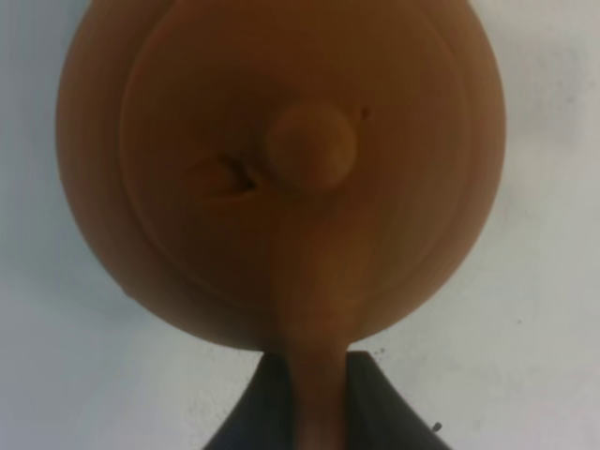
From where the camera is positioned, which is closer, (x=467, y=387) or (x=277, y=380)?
(x=277, y=380)

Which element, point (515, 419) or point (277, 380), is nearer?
point (277, 380)

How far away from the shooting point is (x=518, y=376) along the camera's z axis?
179 millimetres

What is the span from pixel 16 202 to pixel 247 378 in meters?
0.082

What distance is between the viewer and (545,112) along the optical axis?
0.157 meters

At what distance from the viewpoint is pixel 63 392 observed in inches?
6.69

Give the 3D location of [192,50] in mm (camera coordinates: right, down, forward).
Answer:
(-24, -38, 120)

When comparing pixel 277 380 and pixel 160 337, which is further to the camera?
pixel 160 337

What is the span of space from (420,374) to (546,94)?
0.089 m

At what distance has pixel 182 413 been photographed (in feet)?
0.573

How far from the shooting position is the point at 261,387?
10.1cm

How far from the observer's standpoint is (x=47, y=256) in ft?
0.519

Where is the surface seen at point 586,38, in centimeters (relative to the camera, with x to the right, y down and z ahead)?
(7.5, -5.0, 15.3)

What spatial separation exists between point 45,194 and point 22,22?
0.044m

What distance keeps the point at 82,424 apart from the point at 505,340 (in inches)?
5.16

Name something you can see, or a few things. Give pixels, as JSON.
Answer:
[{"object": "brown teapot", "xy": [291, 169]}]

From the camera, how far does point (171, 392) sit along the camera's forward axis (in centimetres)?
17.2

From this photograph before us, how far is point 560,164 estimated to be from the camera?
16.1 cm
